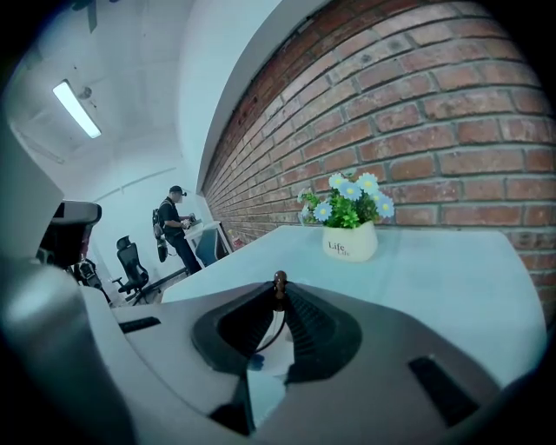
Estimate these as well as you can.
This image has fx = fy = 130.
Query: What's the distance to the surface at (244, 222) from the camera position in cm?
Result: 114.4cm
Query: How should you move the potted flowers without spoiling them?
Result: Grip the pot, not the petals.
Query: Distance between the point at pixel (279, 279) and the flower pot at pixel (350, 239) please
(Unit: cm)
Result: 18.8cm
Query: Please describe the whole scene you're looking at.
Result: A pale pot of blue and white flowers with green leaves stands on a white table beside a brick wall. In the background, a person in dark clothes and a cap stands near a black office chair, with a bright ceiling light above. Parts of the gripper fill the bottom of the view.
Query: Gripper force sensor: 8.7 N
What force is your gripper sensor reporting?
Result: My gripper force sensor is reporting 8.7 N.
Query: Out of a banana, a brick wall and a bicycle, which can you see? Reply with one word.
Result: Wall
